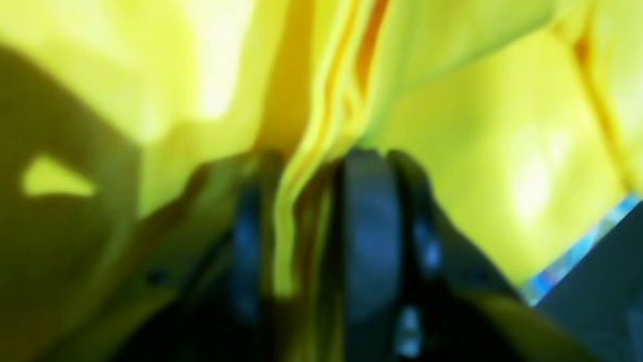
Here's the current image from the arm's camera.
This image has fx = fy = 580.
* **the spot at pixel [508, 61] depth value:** 0.156 m.
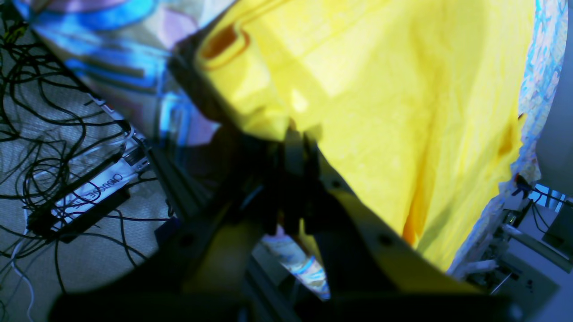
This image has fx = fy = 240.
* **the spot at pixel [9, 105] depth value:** 0.559 m.
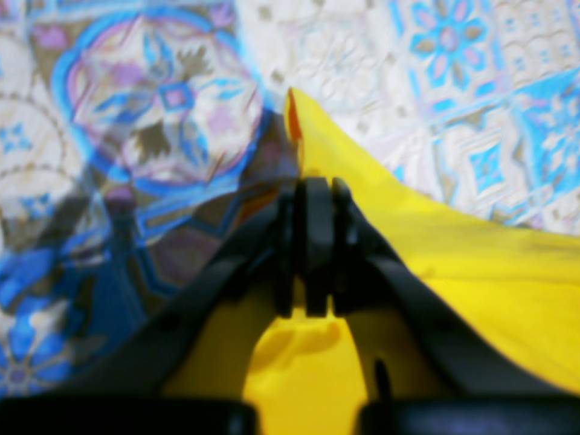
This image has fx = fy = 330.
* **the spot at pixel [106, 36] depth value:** 0.151 m.
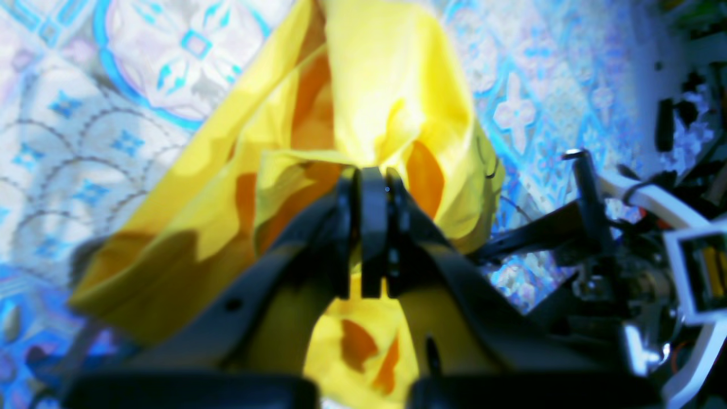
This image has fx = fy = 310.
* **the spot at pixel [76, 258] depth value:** 0.140 m.
